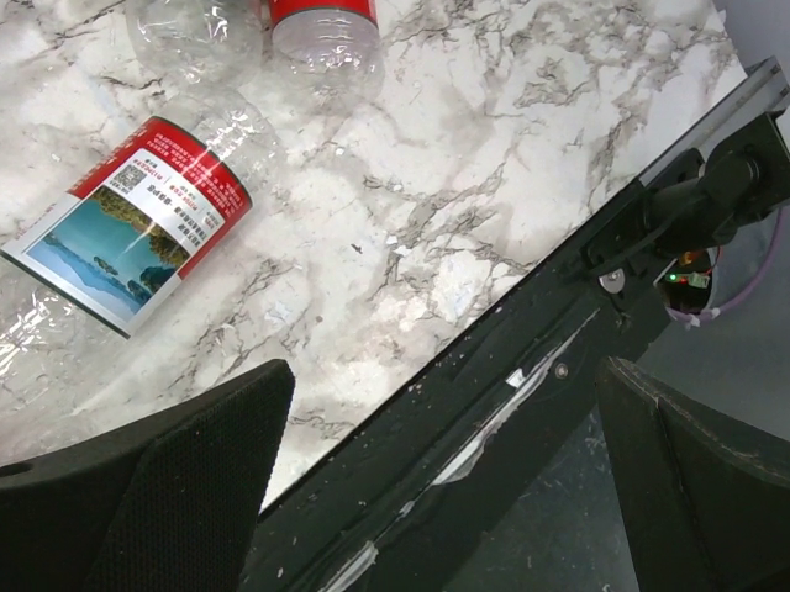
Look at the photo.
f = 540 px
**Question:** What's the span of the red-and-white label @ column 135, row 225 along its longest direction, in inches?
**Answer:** I'd put the red-and-white label @ column 135, row 225 at 3.5 in.

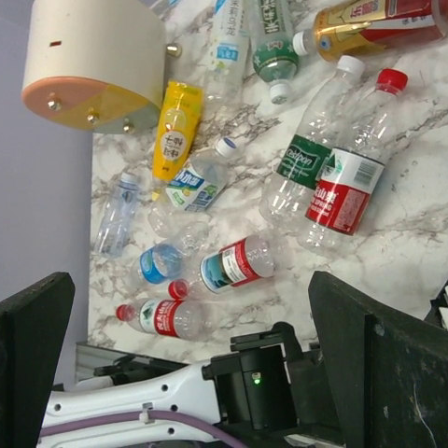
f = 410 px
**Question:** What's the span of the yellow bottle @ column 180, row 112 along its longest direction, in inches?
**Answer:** I'd put the yellow bottle @ column 180, row 112 at 6.6 in.

